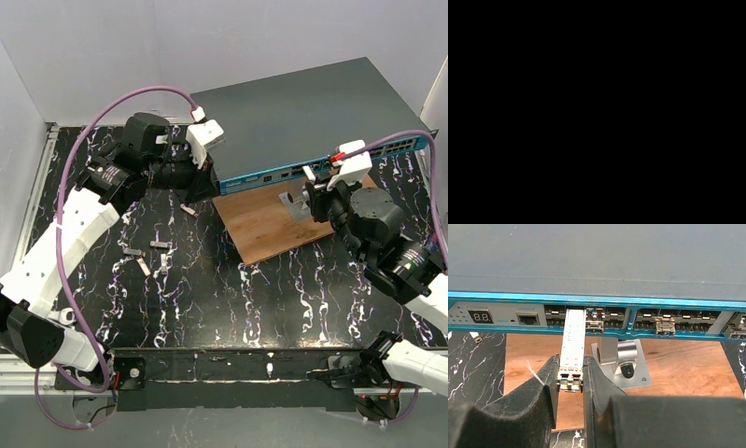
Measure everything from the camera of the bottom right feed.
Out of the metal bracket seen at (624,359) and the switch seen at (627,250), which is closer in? The switch is nearer the lens.
